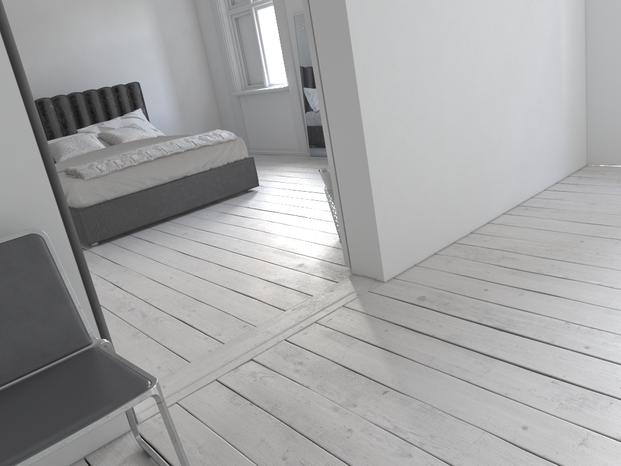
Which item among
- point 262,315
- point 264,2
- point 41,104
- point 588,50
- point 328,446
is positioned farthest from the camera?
point 264,2

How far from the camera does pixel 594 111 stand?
3.84 m

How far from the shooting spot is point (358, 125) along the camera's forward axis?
2.44 m

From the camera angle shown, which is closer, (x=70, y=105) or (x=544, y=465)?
(x=544, y=465)

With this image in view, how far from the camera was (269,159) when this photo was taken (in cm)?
656

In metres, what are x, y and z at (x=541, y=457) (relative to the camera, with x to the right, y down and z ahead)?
(0.62, 0.61, 1.45)

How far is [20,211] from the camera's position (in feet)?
5.11

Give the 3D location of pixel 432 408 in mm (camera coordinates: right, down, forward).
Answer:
(387, 561, 1705)

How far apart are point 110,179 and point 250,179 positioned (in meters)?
1.31

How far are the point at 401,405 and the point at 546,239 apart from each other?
152 cm

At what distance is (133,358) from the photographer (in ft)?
7.72

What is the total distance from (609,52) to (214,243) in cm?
299

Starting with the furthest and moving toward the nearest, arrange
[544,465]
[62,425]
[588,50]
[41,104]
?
1. [41,104]
2. [588,50]
3. [544,465]
4. [62,425]

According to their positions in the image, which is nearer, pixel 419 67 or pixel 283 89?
pixel 419 67

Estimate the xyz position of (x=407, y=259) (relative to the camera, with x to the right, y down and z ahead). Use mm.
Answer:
(495, 145, 2753)

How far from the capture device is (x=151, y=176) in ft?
14.3

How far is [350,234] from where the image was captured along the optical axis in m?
2.73

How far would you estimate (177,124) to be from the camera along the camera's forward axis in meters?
7.18

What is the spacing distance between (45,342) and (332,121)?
63.0 inches

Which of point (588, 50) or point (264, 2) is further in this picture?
point (264, 2)

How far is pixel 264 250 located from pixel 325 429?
182 centimetres

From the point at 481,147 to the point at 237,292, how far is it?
5.24 feet

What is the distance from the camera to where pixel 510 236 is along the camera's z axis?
2.93 metres
